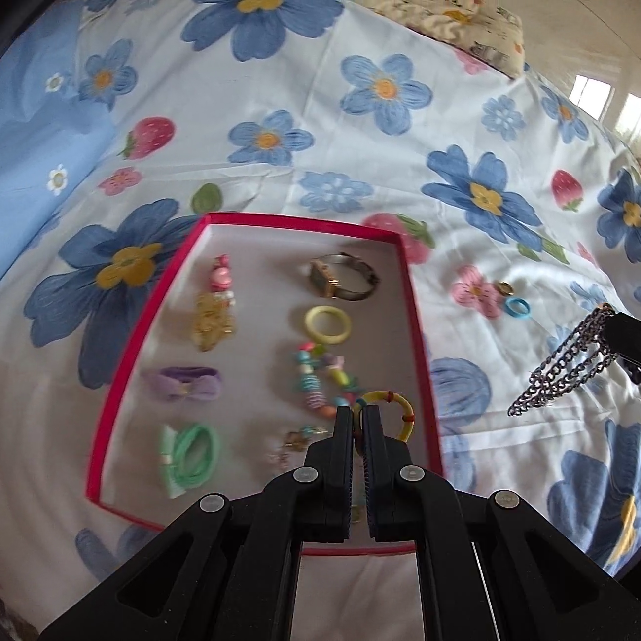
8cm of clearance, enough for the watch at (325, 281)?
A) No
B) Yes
B

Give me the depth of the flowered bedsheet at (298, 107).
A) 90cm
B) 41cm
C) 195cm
B

